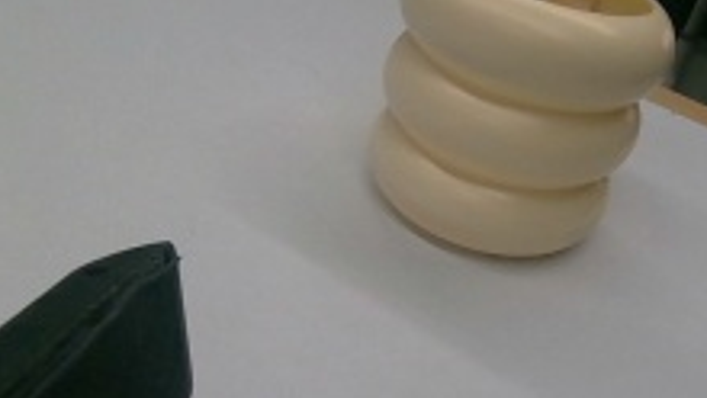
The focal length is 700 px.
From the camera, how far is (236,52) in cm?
38.4

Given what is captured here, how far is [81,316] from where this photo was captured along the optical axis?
2.91 inches

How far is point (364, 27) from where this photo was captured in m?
0.45

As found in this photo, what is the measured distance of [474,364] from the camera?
0.22 metres

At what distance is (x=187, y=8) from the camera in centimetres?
42.0

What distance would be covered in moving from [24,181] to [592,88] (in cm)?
20.0

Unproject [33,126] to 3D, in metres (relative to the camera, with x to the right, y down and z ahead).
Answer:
(-0.124, -0.028, 0.293)

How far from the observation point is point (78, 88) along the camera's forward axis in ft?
1.06

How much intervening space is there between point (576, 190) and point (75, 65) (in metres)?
0.23

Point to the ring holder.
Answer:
(515, 94)

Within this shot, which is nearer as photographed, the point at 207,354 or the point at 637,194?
the point at 207,354

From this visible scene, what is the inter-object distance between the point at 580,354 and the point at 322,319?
0.294 feet

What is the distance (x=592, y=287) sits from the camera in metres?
0.27

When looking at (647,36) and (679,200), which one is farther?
(679,200)

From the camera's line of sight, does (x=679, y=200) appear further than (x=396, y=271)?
Yes

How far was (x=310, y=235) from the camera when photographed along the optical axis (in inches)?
10.41

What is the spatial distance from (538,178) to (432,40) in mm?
61

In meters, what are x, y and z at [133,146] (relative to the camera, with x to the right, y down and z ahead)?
(-0.087, -0.021, 0.294)
